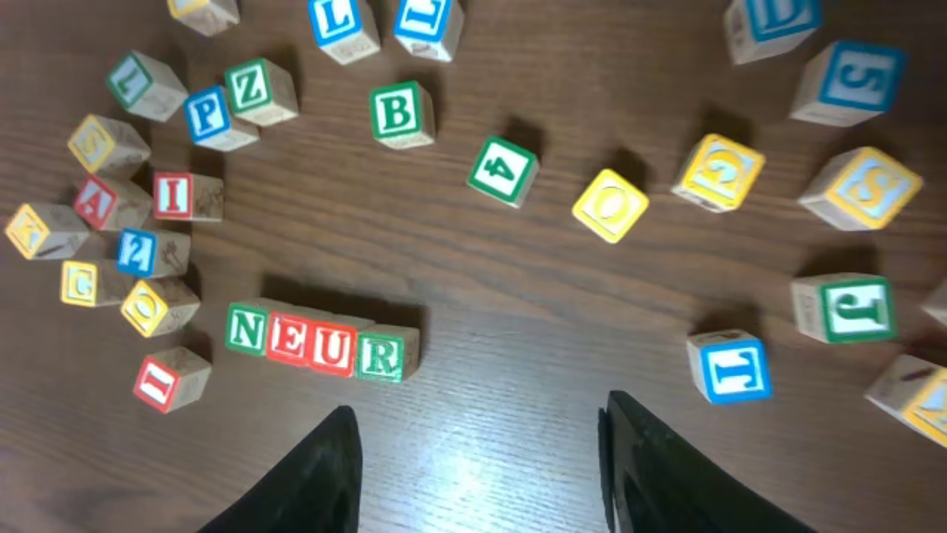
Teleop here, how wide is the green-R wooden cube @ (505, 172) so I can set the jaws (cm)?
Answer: 3.2
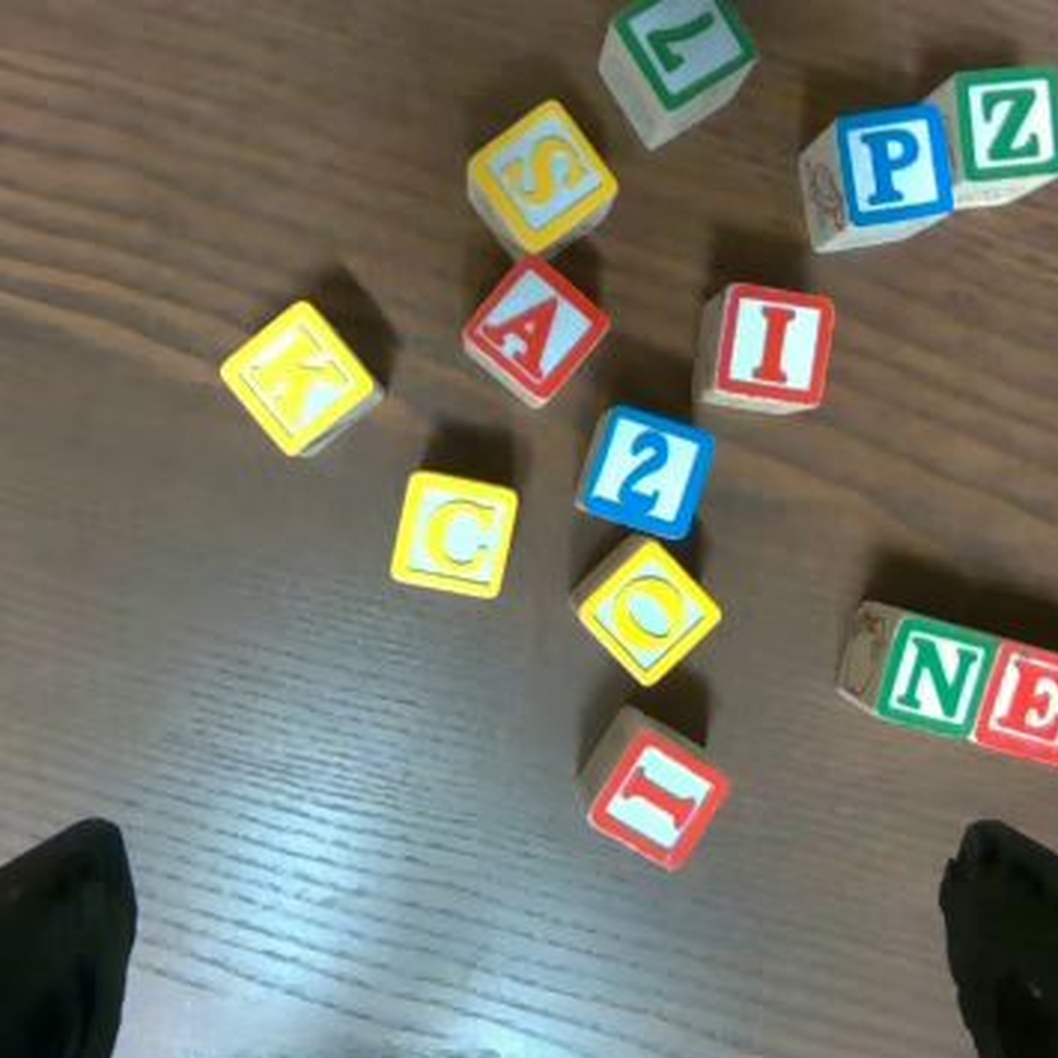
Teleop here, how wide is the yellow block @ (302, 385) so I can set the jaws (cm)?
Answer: 3.0
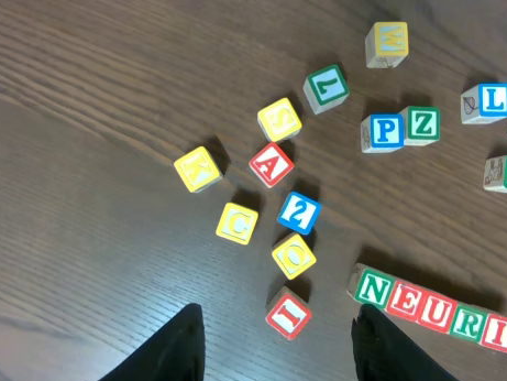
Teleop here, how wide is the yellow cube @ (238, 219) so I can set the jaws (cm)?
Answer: 2.9
